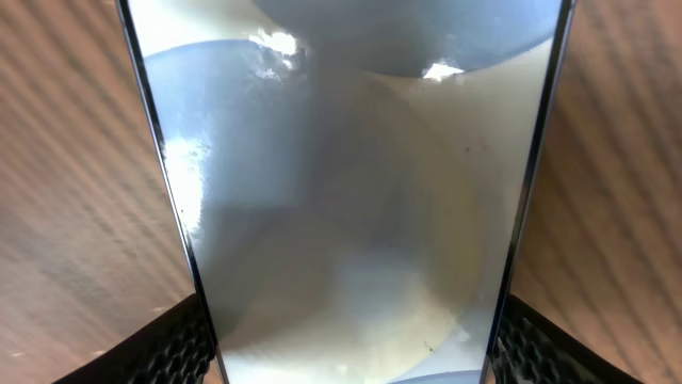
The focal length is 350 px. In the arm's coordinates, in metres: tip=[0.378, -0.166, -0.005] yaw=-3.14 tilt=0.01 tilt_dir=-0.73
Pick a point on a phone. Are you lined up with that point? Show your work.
Phone: at (346, 112)
Spot straight below the gripper: (338, 315)
Gap right in the image ≈ 0.001 m
Gap up in the image ≈ 0.055 m
Image right, in the arm's axes = (cos(yaw), sin(yaw)) = (cos(-3.14), sin(-3.14)) = (-1.000, -0.002)
Image up, in the arm's axes = (-sin(yaw), cos(yaw)) = (0.002, -1.000)
Move = gap right × image right + gap up × image up = 0.001 × (-1.000, -0.002) + 0.055 × (0.002, -1.000) = (-0.001, -0.055) m
New position = tip + move = (0.378, -0.166) + (-0.001, -0.055) = (0.377, -0.221) m
Length of the move = √((-0.001)² + (-0.055)²) = 0.055 m
Lined up (within 0.02 m)? 0.055 ≥ 0.02, so no
